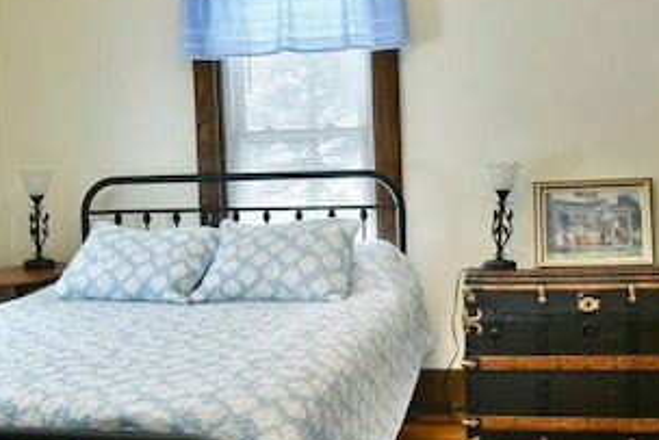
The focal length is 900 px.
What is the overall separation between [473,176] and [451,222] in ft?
0.75

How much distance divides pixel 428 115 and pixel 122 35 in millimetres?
1530

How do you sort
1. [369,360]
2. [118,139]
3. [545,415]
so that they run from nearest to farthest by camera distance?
1. [369,360]
2. [545,415]
3. [118,139]

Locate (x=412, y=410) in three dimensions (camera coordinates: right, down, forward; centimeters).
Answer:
(39, 89, 415)

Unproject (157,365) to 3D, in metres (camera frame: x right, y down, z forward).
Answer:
(-0.46, 0.39, 2.40)

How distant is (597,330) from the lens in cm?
351

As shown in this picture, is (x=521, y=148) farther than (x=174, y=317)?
Yes

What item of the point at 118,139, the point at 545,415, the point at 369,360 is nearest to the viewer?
the point at 369,360

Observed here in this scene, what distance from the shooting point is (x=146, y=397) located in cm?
206

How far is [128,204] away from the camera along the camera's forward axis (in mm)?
4434

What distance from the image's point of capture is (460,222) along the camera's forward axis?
4.09m

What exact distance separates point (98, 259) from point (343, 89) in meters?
1.37

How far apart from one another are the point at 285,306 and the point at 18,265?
6.28ft

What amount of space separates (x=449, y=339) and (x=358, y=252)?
2.35 feet

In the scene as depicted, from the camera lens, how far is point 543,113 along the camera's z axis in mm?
3992

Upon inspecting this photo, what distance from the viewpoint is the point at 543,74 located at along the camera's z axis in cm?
398

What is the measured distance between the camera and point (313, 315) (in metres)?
3.02

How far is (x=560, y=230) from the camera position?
3975 mm

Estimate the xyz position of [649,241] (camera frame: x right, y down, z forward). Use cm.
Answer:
(139, 10, 387)

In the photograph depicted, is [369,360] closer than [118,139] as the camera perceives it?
Yes

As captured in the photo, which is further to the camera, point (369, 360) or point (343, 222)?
point (343, 222)

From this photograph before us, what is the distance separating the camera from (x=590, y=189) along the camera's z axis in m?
3.95

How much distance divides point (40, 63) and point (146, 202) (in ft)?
2.86
